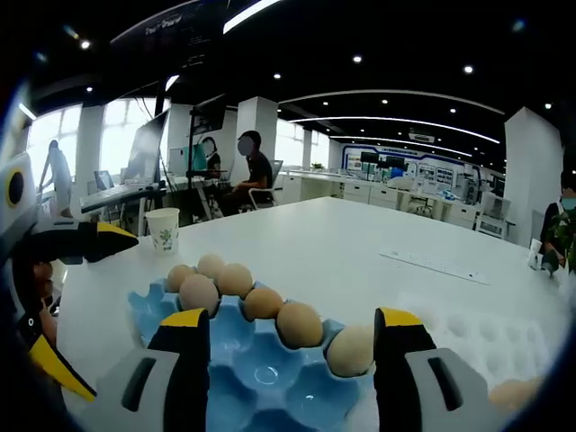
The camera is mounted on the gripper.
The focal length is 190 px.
Is the blue egg tray at (x=244, y=360) at a shallower depth than point (x=199, y=109)? yes
From this vantage point, how far off is point (x=327, y=352)? (in centimetres) Digits only. 12.8
What's the length of the vector from point (x=199, y=109) to the blue egg tray at (x=244, y=360)? (in centimetres) Digits only. 194.4
At what distance from the camera does point (x=329, y=154) appear? (in centimetres) Digits only. 641.9
